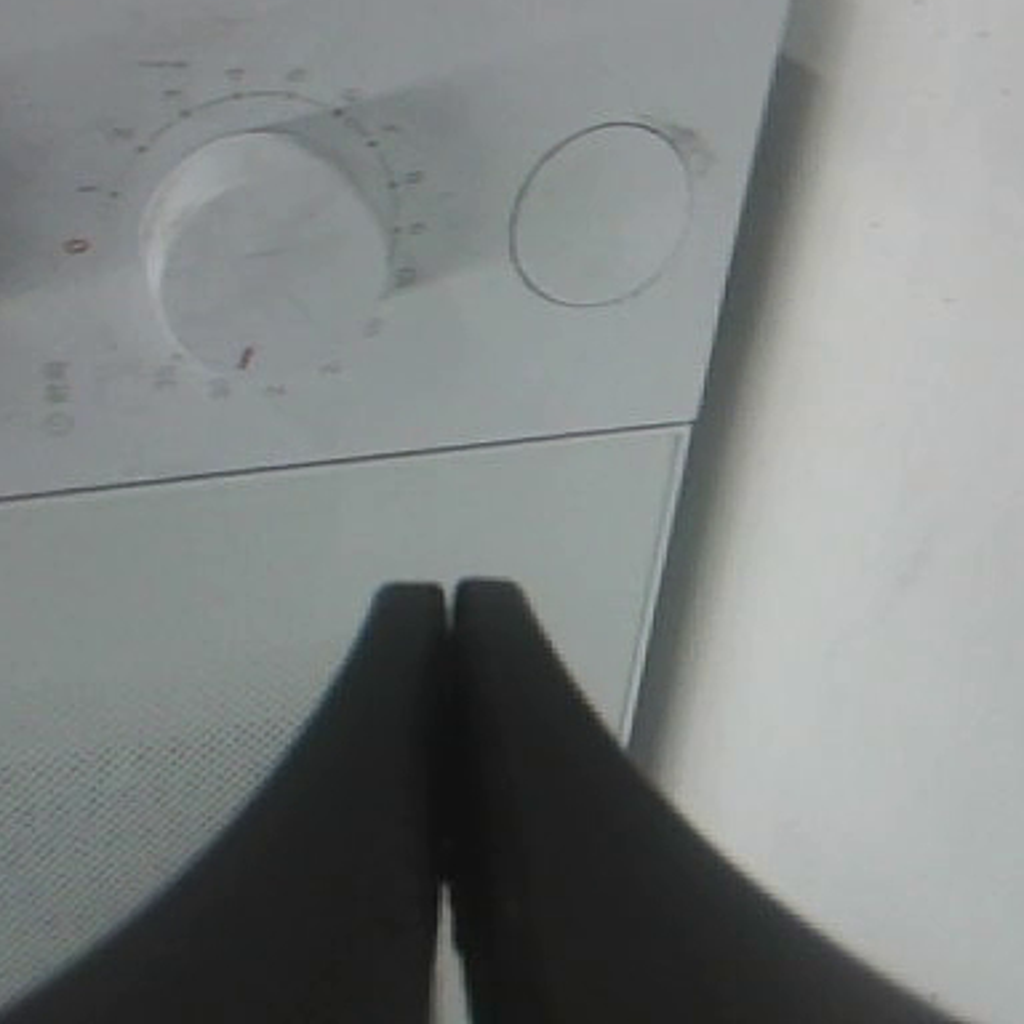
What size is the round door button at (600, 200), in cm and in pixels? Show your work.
Actual size ≈ 3.4 cm
Edges: (600, 126), (600, 305)
Size in pixels = 305 − 126 = 179 px
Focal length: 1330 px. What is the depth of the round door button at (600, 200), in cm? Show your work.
Depth = focal length × actual size / size in pixels = 1330 × 3.4 / 179 = 25.3 cm
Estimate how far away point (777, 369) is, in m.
0.27
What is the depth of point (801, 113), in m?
0.26
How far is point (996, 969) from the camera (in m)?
0.22
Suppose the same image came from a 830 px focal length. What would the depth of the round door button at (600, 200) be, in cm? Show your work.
Depth = focal length × actual size / size in pixels = 830 × 3.4 / 179 = 15.8 cm
